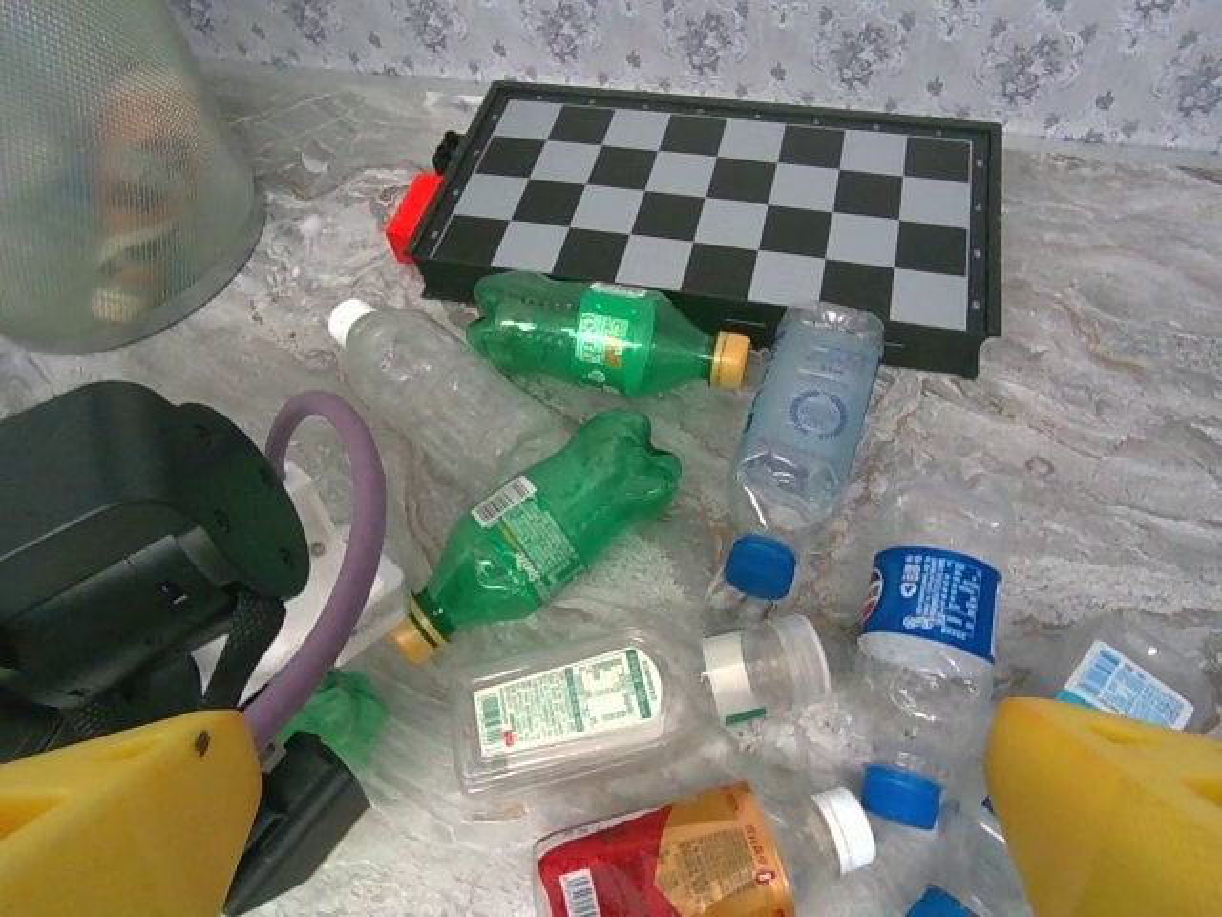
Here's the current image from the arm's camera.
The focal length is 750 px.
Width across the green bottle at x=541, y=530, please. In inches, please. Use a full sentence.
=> The green bottle at x=541, y=530 has a width of 2.2 in.
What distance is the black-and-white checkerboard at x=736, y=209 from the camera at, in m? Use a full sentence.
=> The black-and-white checkerboard at x=736, y=209 sits 0.466 m from the camera.
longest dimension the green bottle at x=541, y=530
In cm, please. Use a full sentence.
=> Physically, the green bottle at x=541, y=530 is about 15.2 cm in length.
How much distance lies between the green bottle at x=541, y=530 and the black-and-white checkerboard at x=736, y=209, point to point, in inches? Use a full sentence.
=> The estimated distance from the black-and-white checkerboard at x=736, y=209 to the green bottle at x=541, y=530 is 9.8 in.
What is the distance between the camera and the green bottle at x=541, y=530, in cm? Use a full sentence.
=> The range from the camera to the green bottle at x=541, y=530 is 34.8 cm.
